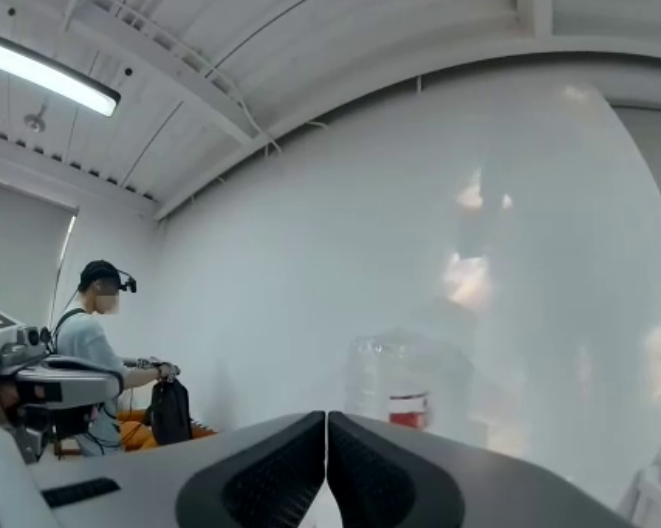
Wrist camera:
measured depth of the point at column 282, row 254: 1.24 m
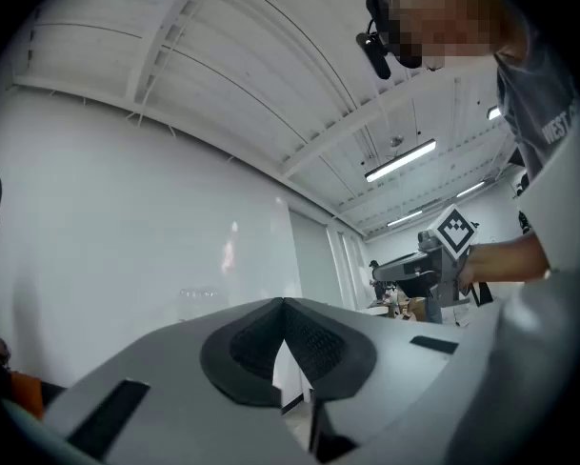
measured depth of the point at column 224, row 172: 1.28 m
